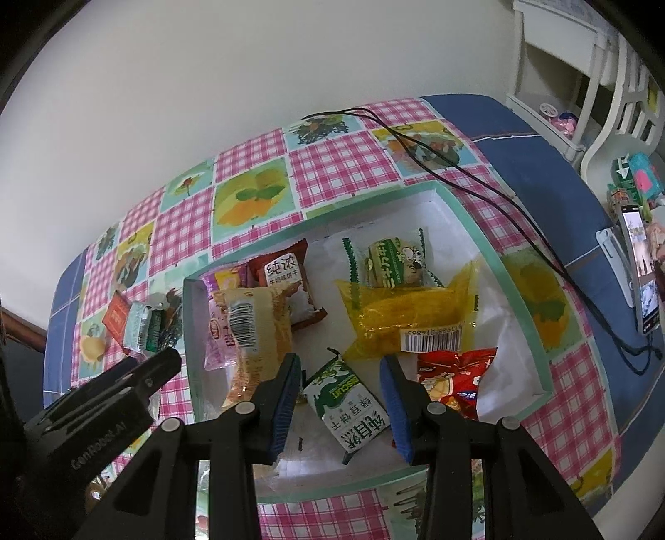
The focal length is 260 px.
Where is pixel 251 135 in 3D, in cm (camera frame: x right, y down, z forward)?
(-15.1, -27.8, 37.2)

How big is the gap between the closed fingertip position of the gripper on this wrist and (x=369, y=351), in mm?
56

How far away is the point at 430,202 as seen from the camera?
24.4 centimetres

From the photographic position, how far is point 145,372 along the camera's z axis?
113 mm

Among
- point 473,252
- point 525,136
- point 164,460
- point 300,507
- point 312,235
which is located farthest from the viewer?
point 525,136

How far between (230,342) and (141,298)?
217 mm

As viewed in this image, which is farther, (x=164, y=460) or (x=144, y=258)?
(x=144, y=258)

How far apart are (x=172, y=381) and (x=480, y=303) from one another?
32.9 cm

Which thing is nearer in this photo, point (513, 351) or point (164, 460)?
point (164, 460)

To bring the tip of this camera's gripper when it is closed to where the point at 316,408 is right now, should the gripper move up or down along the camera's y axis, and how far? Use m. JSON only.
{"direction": "down", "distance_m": 0.048}

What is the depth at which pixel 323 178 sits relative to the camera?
29.5 centimetres

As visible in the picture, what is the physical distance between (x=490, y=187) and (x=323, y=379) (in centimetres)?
27.6

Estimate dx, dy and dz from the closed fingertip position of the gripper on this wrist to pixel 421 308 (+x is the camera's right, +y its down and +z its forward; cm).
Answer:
(5.6, -2.6, 3.7)

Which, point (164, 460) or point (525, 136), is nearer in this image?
point (164, 460)

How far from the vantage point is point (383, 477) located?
0.148m

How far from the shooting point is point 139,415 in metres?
0.075

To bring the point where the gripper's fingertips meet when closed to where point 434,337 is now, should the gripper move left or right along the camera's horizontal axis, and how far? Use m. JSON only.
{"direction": "right", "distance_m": 0.064}

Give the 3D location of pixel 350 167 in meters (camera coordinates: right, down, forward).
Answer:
(0.018, -0.158, 0.295)

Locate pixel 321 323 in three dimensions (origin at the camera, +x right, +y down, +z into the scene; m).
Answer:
(-0.014, 0.027, 0.225)

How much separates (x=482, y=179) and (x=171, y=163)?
0.511m

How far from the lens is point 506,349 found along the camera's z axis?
0.182m

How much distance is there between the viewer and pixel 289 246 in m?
0.246

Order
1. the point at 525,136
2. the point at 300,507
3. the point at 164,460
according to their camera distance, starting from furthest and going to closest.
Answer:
the point at 525,136 → the point at 300,507 → the point at 164,460

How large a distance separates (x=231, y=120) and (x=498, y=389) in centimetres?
51.6

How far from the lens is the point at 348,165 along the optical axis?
297mm

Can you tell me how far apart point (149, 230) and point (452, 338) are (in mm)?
460

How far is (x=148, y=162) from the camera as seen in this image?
335mm
